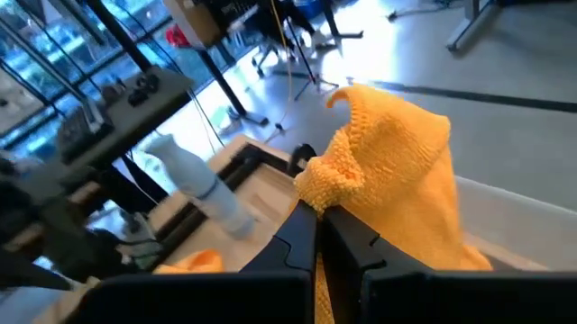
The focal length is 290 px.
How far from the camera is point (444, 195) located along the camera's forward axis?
0.404ft

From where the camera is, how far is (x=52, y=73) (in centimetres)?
252.1

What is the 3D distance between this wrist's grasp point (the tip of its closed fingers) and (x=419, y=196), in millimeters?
41

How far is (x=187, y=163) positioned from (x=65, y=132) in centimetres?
75.6

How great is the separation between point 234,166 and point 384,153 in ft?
2.020

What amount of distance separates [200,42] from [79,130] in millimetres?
1426

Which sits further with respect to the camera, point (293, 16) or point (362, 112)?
point (293, 16)

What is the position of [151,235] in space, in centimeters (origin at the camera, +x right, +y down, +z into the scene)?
(-30.3, 15.5, 62.3)

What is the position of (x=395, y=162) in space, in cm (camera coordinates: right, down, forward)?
(3.7, 0.0, 10.5)

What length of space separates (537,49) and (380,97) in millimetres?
2345

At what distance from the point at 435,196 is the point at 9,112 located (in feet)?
10.362

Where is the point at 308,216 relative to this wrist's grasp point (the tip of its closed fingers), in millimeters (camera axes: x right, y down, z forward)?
(-6, -2, -21)

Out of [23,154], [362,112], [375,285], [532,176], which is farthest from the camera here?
[23,154]

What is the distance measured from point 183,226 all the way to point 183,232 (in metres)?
0.014

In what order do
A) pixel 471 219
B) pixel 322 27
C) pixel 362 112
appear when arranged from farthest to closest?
pixel 322 27 → pixel 471 219 → pixel 362 112

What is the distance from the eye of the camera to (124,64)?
2916 mm

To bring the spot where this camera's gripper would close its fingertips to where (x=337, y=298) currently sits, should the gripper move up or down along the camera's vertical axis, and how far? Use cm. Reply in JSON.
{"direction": "down", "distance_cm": 1.9}

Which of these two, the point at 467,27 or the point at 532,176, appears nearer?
the point at 532,176

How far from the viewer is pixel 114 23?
106.1 cm

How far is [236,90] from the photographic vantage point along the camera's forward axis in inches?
130.84

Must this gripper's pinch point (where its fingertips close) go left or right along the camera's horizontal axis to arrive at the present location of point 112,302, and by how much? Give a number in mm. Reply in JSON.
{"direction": "left", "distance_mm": 33}

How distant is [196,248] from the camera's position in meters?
0.577

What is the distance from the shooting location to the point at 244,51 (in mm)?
3630

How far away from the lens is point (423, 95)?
1.956m

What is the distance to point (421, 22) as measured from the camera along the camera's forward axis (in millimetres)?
2636

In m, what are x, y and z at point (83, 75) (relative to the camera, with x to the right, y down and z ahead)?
(-1.959, -0.822, 2.699)
